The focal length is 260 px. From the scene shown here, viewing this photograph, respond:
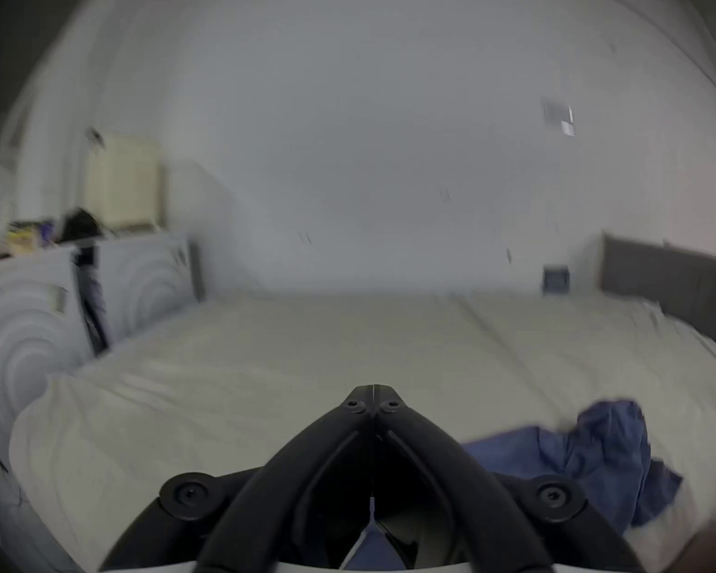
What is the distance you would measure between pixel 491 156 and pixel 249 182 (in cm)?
117.9

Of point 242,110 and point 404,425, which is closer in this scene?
point 404,425

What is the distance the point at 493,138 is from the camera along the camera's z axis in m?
0.985

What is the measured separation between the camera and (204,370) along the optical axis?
1.738 feet

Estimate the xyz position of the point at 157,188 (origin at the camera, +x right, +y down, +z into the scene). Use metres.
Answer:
(-1.095, -0.511, 1.084)

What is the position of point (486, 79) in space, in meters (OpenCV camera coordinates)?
(0.622, -1.011, 0.907)

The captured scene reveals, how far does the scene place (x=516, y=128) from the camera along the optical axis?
37.48 inches

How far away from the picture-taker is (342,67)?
981 millimetres

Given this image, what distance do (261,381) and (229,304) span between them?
0.592 m

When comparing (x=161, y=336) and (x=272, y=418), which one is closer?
(x=272, y=418)

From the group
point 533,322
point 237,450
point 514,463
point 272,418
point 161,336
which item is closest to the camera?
point 514,463

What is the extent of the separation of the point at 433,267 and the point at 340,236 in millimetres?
457

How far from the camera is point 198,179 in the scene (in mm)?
1192

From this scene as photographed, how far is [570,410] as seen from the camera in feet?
1.153

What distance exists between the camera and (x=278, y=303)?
101.7 centimetres

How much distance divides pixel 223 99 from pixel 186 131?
0.292 metres

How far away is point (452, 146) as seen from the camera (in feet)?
3.365

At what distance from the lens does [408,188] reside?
43.24 inches

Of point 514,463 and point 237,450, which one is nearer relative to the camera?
point 514,463

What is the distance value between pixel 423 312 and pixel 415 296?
0.193 meters

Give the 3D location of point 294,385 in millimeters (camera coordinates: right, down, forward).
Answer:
(-132, 203, 504)

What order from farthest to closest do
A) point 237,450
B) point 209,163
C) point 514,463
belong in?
point 209,163, point 237,450, point 514,463

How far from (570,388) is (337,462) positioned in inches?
23.36
